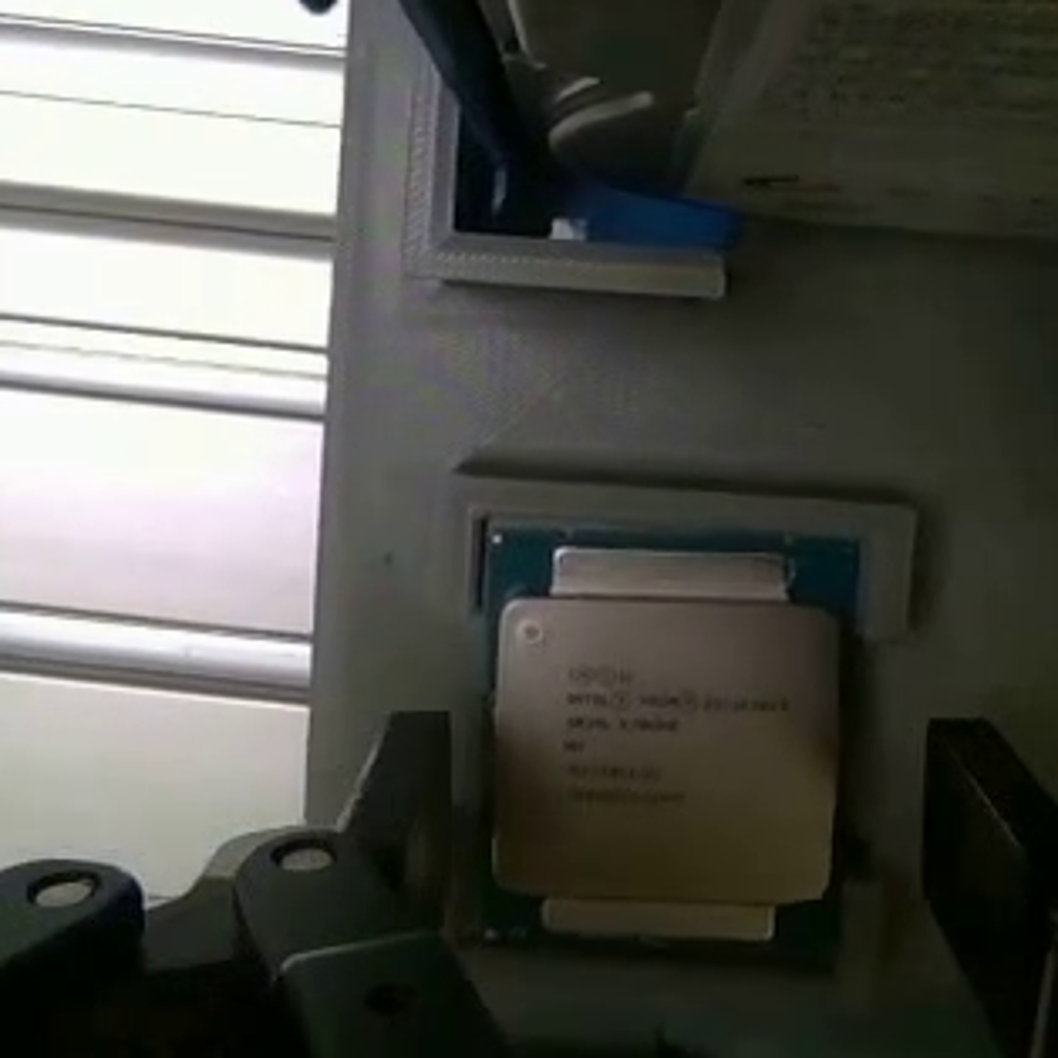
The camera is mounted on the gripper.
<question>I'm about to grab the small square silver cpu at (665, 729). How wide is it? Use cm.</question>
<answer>Maybe 4.1 cm.</answer>
